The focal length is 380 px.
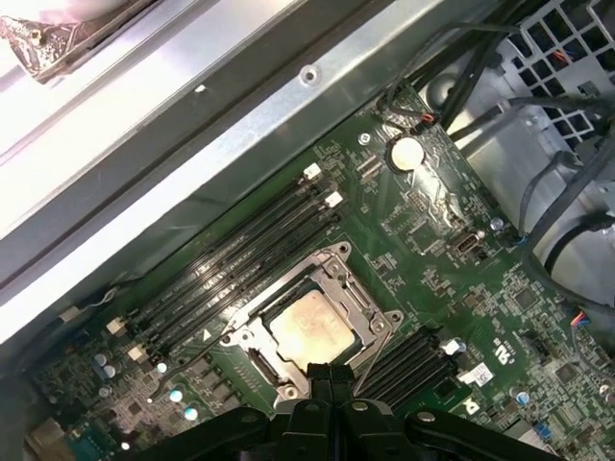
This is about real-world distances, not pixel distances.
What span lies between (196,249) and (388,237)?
0.123 meters

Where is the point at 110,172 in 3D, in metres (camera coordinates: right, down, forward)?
(-0.046, -0.015, 0.088)

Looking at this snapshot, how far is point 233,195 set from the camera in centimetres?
21.7

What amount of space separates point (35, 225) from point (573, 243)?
0.304 metres

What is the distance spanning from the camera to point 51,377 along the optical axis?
0.243 meters

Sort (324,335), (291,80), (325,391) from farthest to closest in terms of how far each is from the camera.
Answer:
1. (324,335)
2. (325,391)
3. (291,80)

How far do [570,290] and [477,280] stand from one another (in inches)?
2.32

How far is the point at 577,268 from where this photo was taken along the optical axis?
0.866 ft

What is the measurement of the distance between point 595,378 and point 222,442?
0.893 feet

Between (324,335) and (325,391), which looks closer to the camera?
(325,391)

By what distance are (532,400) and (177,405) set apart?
0.237 meters

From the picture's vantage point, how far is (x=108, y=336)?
0.243m

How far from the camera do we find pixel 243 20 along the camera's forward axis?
0.258 metres

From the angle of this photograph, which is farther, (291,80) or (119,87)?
(119,87)

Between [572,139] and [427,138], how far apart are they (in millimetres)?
96

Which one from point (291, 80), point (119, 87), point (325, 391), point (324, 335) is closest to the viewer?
point (291, 80)

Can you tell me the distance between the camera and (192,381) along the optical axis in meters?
0.245

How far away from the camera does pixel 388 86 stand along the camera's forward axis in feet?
0.764

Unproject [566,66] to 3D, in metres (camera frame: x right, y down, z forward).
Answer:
(0.147, -0.095, 0.213)

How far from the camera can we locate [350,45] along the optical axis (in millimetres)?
90

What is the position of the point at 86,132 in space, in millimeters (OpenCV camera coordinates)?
(-152, -71, 259)

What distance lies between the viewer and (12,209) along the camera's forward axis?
25.9 cm

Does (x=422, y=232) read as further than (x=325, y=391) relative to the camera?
Yes
